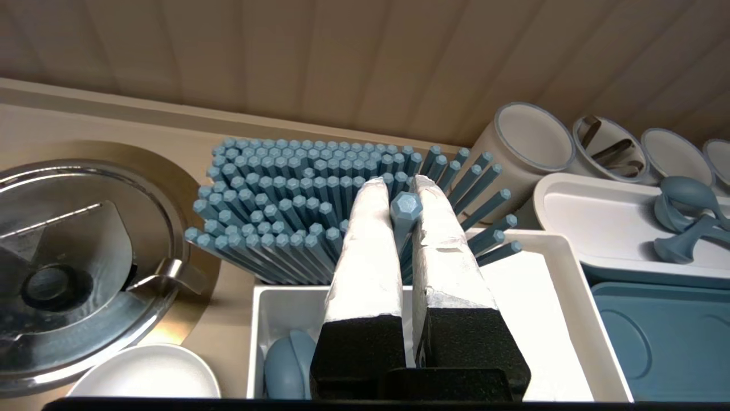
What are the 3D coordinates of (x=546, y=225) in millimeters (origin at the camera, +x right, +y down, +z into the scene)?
(180, 16, 370)

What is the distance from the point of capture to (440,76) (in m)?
0.452

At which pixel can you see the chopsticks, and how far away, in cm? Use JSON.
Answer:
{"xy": [273, 194], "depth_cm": 20.3}

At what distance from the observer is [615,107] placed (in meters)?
0.498

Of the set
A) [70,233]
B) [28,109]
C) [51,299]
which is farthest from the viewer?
[28,109]

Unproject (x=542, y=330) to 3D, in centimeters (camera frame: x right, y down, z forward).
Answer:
(14.4, 9.9, 30.2)

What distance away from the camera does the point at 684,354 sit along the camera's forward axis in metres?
0.412

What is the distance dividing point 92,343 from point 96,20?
0.320 metres

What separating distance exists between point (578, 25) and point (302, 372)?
17.29 inches

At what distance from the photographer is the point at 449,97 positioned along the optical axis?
0.481 metres

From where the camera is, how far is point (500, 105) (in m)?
0.495

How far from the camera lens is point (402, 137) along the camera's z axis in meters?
0.546

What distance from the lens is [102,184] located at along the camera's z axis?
1.364 ft

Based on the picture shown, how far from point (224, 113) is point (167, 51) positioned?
0.095 m

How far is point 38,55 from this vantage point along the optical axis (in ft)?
1.351

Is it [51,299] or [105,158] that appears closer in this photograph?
[51,299]

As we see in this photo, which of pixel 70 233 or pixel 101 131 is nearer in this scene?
pixel 70 233

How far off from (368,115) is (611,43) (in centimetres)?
29.3
